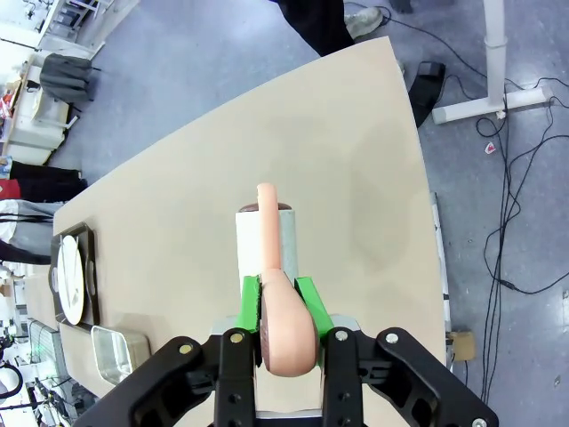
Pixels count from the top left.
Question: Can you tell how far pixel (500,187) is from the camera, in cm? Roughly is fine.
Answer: 96

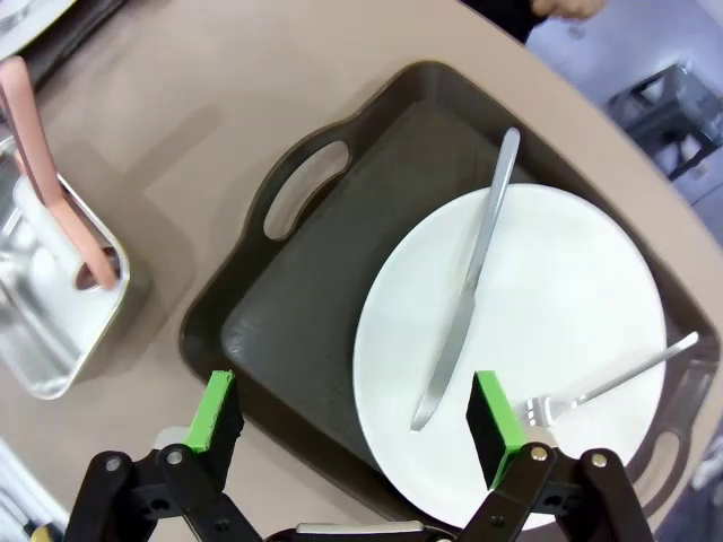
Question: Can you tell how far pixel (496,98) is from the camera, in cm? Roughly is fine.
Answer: 31

